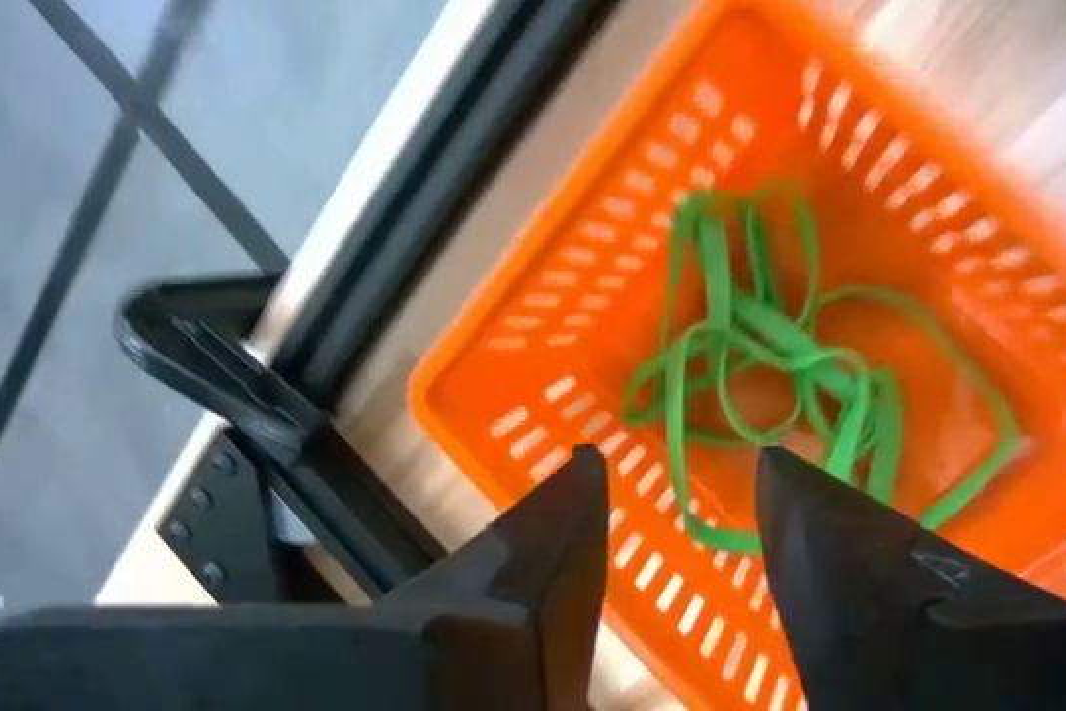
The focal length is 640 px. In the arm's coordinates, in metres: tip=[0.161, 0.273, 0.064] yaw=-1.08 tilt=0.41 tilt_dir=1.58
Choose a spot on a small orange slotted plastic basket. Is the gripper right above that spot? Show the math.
Small orange slotted plastic basket: at (759, 107)
Spot straight below the gripper: (754, 393)
Gap right in the picture ~ 0.003 m
Gap up in the picture ~ 0.069 m
Picture right, in the arm's axes = (cos(yaw), sin(yaw)) = (cos(-1.08), sin(-1.08)) = (0.471, -0.882)
Picture up, in the arm's axes = (-sin(yaw), cos(yaw)) = (0.882, 0.471)
Move = gap right * picture right + gap up * picture up = 0.003 * (0.471, -0.882) + 0.069 * (0.882, 0.471) = (0.062, 0.030) m
Goal = tip + move = (0.161, 0.273) + (0.062, 0.030) = (0.223, 0.303) m
Distance to move = sqrt(0.062**2 + 0.030**2) = 0.069 m
Lined up (within 0.02 m)? 0.069 >= 0.02, so no
